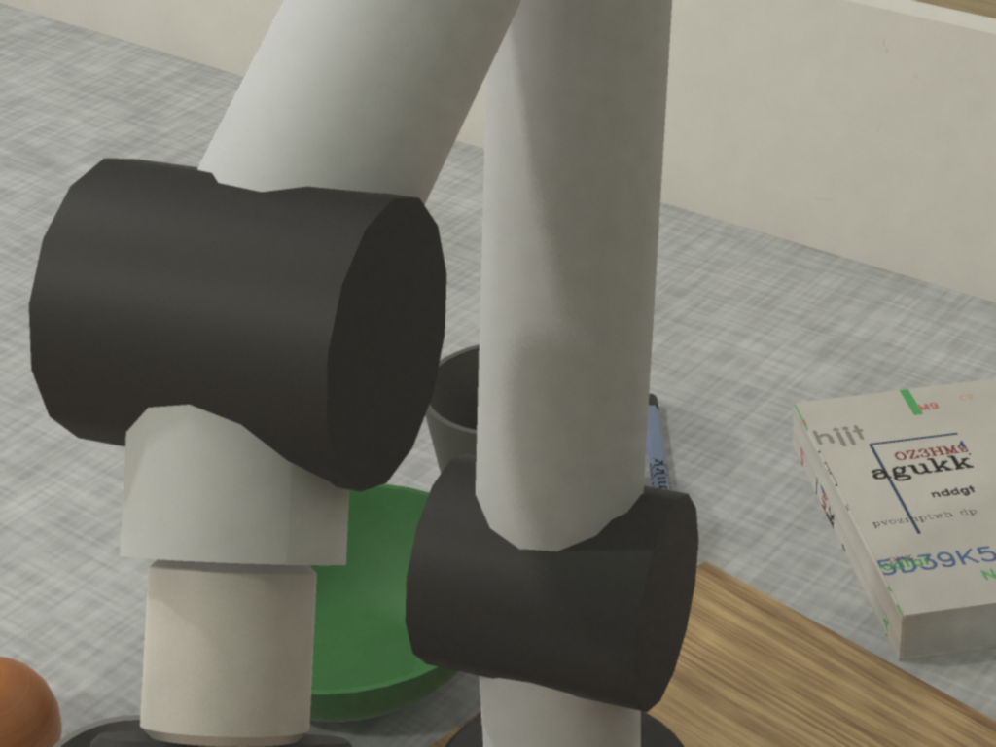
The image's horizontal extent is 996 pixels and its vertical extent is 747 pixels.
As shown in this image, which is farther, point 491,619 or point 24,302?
point 24,302

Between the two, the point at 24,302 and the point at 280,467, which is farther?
the point at 24,302

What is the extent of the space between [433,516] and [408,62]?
241 millimetres

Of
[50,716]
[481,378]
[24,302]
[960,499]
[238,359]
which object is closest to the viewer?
[238,359]

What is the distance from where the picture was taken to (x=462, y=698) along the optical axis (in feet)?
3.180

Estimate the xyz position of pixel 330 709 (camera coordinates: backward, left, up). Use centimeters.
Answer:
(-91.2, 7.4, -14.9)

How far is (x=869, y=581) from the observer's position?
3.322ft

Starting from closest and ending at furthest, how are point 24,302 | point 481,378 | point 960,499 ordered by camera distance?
point 481,378
point 960,499
point 24,302

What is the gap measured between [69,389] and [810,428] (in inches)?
23.21

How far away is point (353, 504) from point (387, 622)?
2.48 inches

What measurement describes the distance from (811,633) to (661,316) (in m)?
0.314

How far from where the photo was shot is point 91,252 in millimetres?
574

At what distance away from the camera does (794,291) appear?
4.192 ft

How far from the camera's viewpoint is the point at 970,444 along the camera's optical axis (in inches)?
42.46

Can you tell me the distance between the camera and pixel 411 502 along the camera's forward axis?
1.028 metres

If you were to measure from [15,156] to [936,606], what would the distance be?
0.809 metres

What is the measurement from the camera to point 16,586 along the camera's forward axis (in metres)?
1.058

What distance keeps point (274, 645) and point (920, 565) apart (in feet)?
1.622

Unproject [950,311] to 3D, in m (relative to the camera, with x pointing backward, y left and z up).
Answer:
(-1.249, -0.275, 0.037)

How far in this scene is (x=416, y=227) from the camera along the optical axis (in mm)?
593

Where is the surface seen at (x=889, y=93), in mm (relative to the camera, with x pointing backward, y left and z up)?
(-1235, -235, 168)

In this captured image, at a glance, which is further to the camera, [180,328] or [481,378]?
[481,378]

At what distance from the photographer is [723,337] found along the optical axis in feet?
4.050
